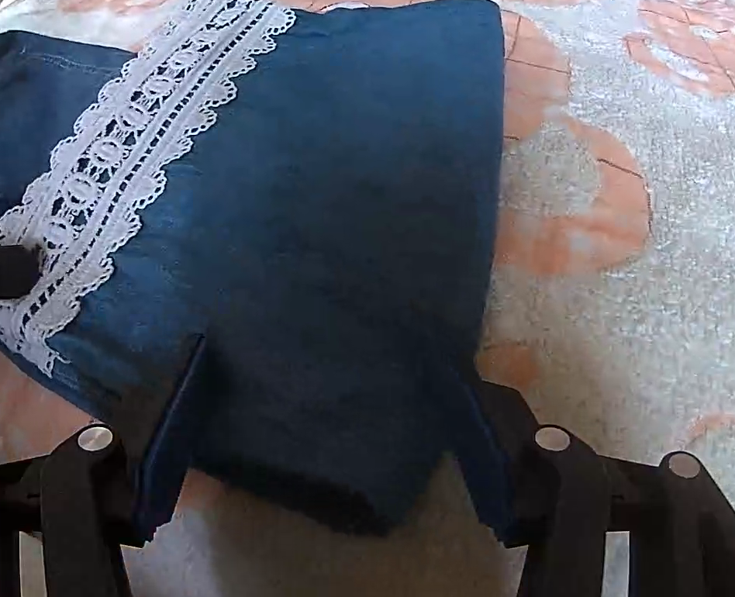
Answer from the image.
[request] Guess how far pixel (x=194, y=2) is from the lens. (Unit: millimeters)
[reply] 205 millimeters
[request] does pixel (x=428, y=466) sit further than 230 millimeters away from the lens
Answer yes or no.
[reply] No
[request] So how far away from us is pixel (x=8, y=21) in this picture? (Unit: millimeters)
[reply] 378 millimeters
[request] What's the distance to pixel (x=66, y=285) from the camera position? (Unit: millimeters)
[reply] 135 millimeters
